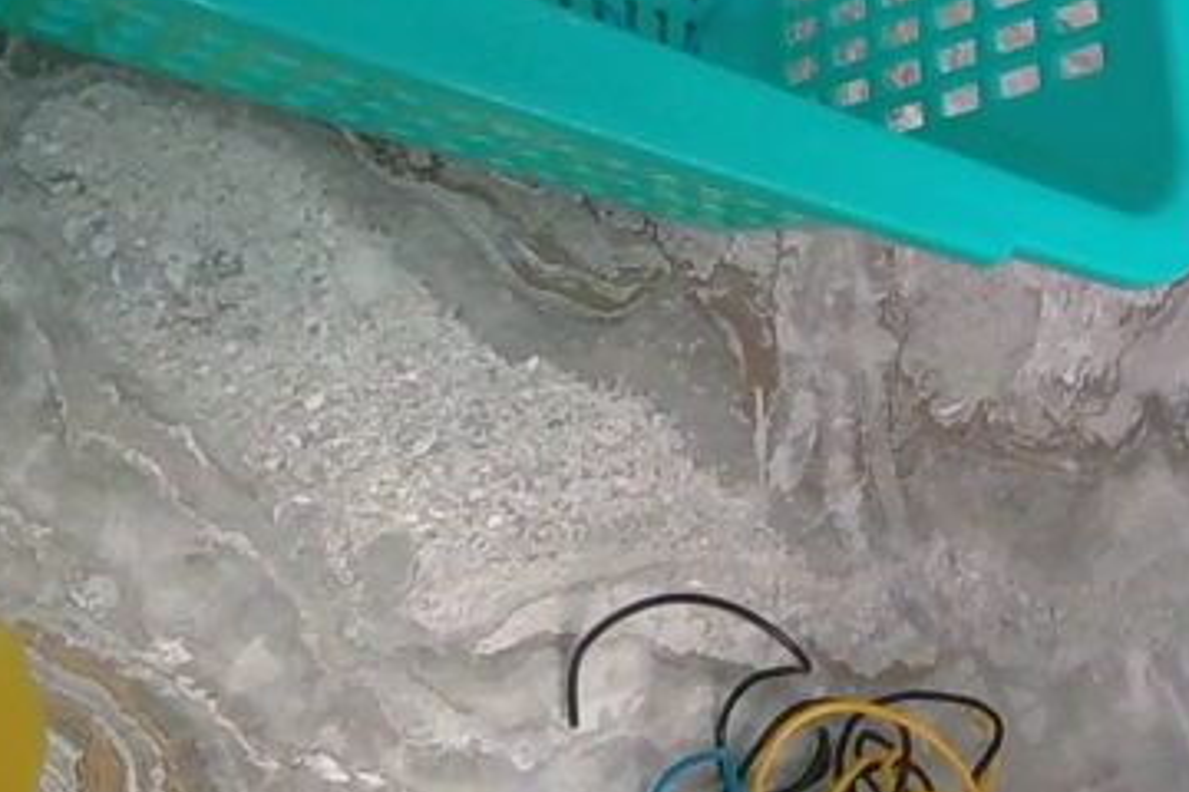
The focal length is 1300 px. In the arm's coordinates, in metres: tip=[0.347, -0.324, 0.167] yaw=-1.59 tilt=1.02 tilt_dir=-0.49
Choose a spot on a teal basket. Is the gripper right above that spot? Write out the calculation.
Teal basket: pixel (1042, 212)
Where the gripper would land: (123, 741)
Gap right in the image: about 0.099 m
Gap up in the image: about 0.077 m
Image right, in the arm's axes = (cos(yaw), sin(yaw)) = (cos(-1.59), sin(-1.59)) = (-0.019, -1.000)
Image up, in the arm's axes = (-sin(yaw), cos(yaw)) = (1.000, -0.019)
Move = gap right * image right + gap up * image up = 0.099 * (-0.019, -1.000) + 0.077 * (1.000, -0.019) = (0.075, -0.100) m
Target = tip + move = (0.347, -0.324) + (0.075, -0.100) = (0.422, -0.424) m
Length of the move = sqrt(0.075^2 + (-0.100)^2) = 0.125 m
Lined up (within 0.02 m)? 0.125 >= 0.02, so no
